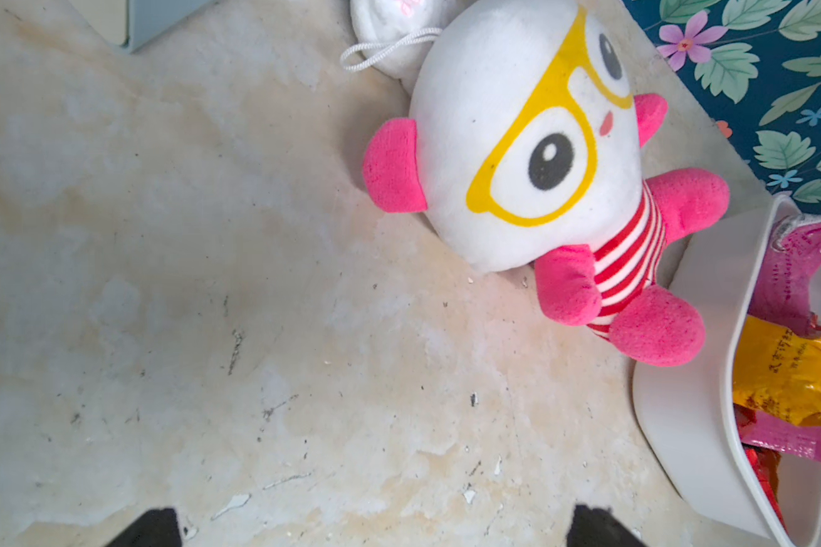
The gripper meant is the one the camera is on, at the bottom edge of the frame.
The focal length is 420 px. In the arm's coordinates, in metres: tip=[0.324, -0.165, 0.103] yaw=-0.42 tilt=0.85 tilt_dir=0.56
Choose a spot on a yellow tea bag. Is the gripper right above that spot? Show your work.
Yellow tea bag: pixel (793, 374)
Where the gripper would land: (265, 465)
Gap right in the image ≈ 0.280 m
Gap up in the image ≈ 0.034 m
Image right, in the arm's axes = (cos(yaw), sin(yaw)) = (cos(-0.42), sin(-0.42)) = (0.913, -0.408)
Image up, in the arm's axes = (-sin(yaw), cos(yaw)) = (0.408, 0.913)
Move = gap right × image right + gap up × image up = 0.280 × (0.913, -0.408) + 0.034 × (0.408, 0.913) = (0.270, -0.083) m
New position = tip + move = (0.324, -0.165) + (0.270, -0.083) = (0.594, -0.248) m
Distance to move = √(0.270² + (-0.083)²) = 0.282 m
Lined up (within 0.02 m)? 0.282 ≥ 0.02, so no
